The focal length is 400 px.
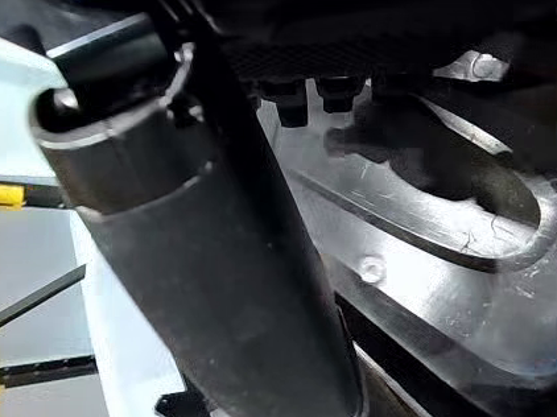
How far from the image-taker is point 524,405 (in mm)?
116

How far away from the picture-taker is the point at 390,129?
0.514ft

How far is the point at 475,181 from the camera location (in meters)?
0.131

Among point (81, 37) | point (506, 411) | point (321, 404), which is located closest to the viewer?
point (81, 37)

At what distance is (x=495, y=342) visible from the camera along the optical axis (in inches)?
4.93

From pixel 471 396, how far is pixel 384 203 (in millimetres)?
73

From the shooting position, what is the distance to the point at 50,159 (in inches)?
2.15

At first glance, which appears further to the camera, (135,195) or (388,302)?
(388,302)

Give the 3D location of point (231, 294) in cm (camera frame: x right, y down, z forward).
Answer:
(-0.8, 1.4, 6.5)

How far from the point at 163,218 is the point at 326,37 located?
0.036 metres

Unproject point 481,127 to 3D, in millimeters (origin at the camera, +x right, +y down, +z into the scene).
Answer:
(69, -28, 134)

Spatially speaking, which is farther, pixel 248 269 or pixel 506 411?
pixel 506 411

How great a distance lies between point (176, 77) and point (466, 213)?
11.1 centimetres

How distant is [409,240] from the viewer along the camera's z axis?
14.4 cm

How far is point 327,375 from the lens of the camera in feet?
0.268

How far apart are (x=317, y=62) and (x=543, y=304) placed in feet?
0.342

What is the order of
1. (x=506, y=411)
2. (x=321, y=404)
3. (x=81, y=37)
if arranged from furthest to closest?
(x=506, y=411) → (x=321, y=404) → (x=81, y=37)

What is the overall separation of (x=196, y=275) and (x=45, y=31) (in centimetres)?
3.8

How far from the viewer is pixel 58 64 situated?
0.174ft

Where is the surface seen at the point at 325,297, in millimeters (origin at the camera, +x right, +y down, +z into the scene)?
(9, 18, 79)

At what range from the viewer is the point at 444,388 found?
125 millimetres

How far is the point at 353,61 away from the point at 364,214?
10.0 cm

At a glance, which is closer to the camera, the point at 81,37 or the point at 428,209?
the point at 81,37
